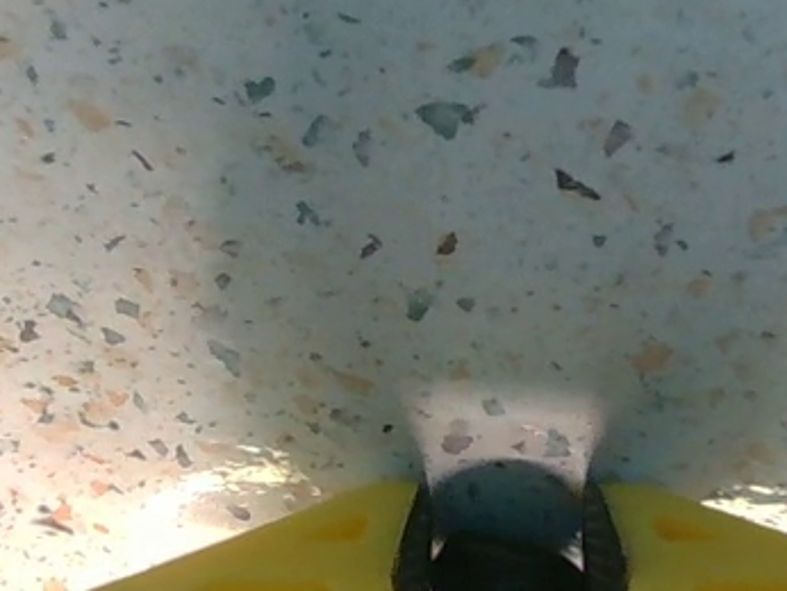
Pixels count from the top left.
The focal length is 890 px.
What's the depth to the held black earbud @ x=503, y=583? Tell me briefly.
That's 8.8 centimeters.
